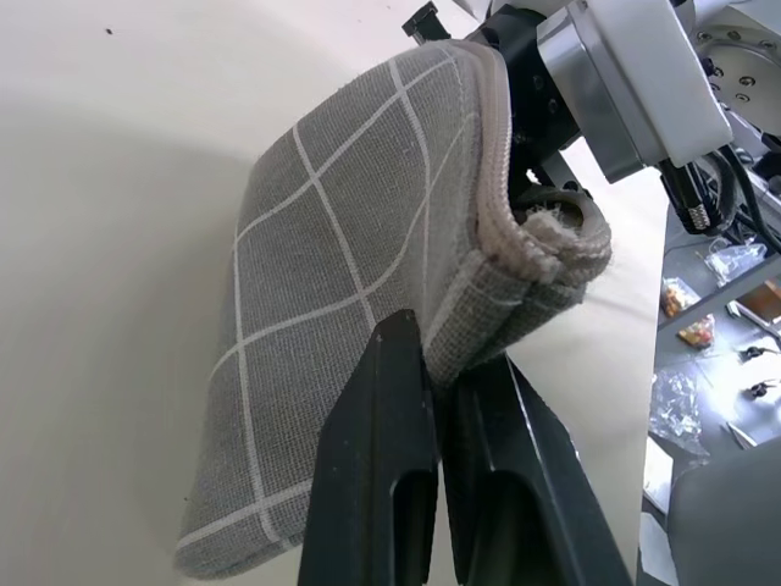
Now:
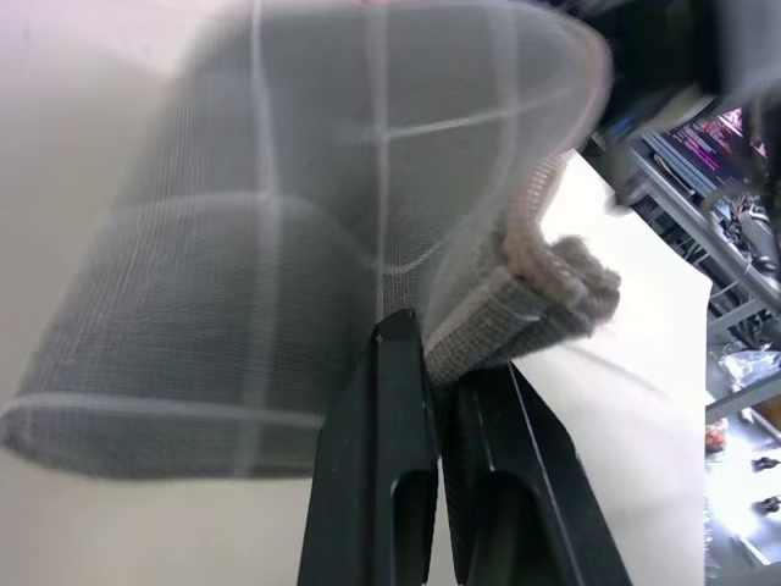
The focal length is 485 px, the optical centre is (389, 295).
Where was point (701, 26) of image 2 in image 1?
out of view
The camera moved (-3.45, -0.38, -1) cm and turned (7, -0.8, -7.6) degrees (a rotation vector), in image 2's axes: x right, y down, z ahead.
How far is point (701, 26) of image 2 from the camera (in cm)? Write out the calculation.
Match in image 1: out of view, so can't triangulate
Estimated depth ≈ 14.8 cm
